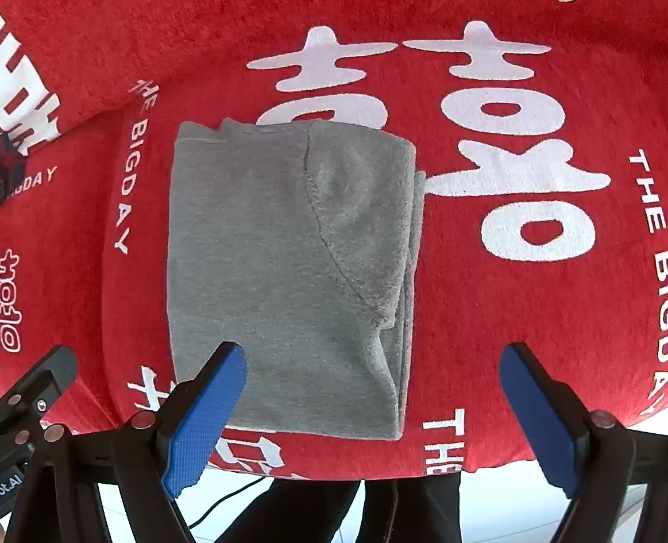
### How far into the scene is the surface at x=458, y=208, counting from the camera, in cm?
Somewhere near 30.6 centimetres.

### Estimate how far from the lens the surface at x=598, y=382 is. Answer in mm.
267 millimetres.

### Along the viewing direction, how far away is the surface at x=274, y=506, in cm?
About 42.9 centimetres.

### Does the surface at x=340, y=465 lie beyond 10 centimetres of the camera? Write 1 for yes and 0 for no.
1

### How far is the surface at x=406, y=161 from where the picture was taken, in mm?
Maybe 285 millimetres.

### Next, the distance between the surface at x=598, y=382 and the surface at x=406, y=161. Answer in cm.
About 28.7 centimetres apart.

